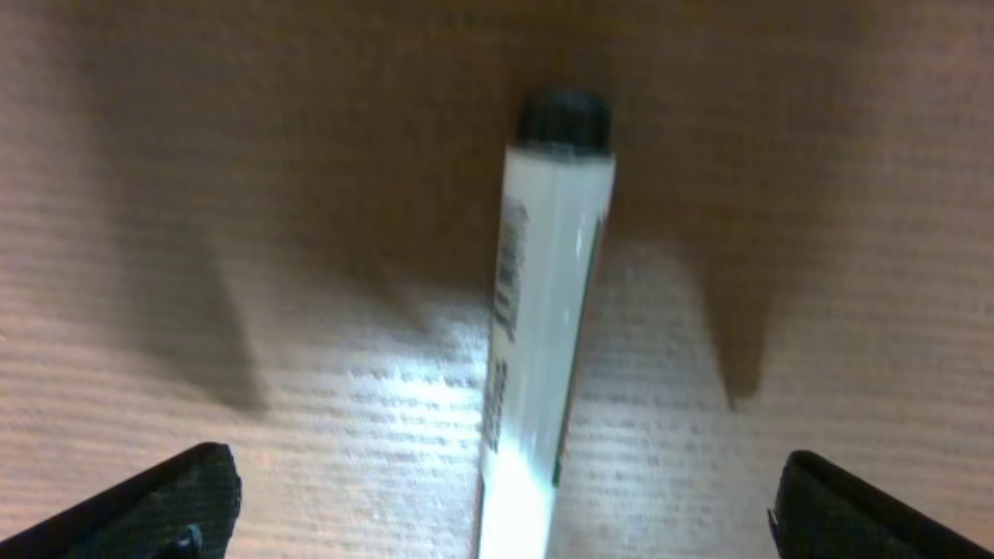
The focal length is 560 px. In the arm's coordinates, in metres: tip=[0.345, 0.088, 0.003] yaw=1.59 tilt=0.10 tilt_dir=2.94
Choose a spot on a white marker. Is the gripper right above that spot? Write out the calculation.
White marker: pixel (560, 162)
Spot straight below the gripper: (495, 454)
Offset right in the image ≈ 0.009 m
Offset up in the image ≈ 0.053 m
Image right, in the arm's axes = (cos(yaw), sin(yaw)) = (cos(1.59), sin(1.59)) = (-0.019, 1.000)
Image up, in the arm's axes = (-sin(yaw), cos(yaw)) = (-1.000, -0.019)
Move = offset right × image right + offset up × image up = 0.009 × (-0.019, 1.000) + 0.053 × (-1.000, -0.019) = (-0.053, 0.008) m
Goal = tip + move = (0.345, 0.088) + (-0.053, 0.008) = (0.292, 0.096) m
Length of the move = √((-0.053)² + 0.008²) = 0.054 m
Lined up (within 0.02 m)? 0.054 ≥ 0.02, so no
